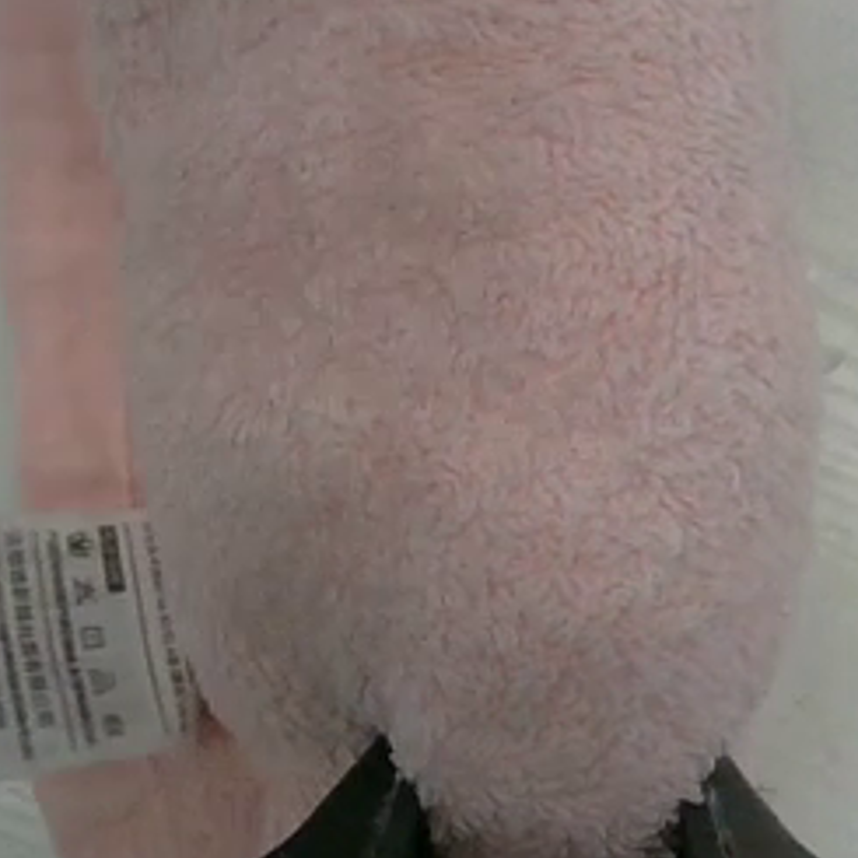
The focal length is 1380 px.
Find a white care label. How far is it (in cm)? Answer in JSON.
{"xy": [75, 674], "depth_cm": 17.0}
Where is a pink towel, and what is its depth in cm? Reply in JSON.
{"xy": [474, 365], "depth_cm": 12.2}
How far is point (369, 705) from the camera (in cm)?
12.6
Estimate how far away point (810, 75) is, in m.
0.186
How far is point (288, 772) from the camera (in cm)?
13.9
